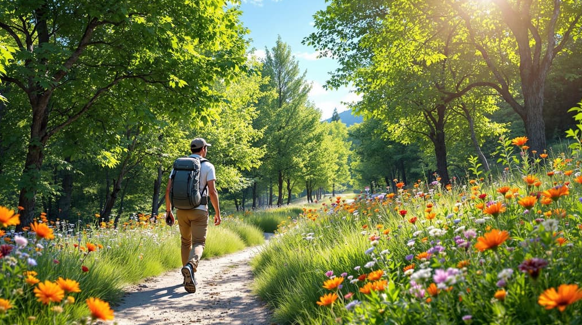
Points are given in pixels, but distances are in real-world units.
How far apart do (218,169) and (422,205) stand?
1236 centimetres

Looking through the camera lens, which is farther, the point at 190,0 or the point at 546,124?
the point at 546,124

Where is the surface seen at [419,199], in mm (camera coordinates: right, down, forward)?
(1986, 574, 5306)

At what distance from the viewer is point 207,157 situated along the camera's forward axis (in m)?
16.2

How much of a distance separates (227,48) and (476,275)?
796 cm

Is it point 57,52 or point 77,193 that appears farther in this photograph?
point 77,193

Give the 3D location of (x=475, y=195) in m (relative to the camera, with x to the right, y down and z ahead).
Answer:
(1.93, 0.35, 3.59)

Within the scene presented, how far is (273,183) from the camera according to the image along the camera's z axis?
32472 mm

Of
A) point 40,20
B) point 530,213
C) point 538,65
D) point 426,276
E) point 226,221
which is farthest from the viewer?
point 226,221

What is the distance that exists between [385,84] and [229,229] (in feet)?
26.1

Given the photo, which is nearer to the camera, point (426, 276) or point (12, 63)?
point (426, 276)

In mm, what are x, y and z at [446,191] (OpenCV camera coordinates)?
(3051, 560, 6745)

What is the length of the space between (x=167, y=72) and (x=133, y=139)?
5353 mm

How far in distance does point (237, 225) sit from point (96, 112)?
6207 millimetres

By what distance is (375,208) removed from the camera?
5.21m

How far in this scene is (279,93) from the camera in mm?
27529

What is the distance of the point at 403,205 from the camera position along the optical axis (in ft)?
15.8

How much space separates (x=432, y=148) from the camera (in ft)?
63.9

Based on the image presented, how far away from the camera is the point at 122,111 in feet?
26.5

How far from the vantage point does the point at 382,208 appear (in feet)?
16.9

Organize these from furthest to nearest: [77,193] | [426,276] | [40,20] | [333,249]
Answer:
1. [77,193]
2. [40,20]
3. [333,249]
4. [426,276]

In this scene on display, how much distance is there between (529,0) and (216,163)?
13.0 m

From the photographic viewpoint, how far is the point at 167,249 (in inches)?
280
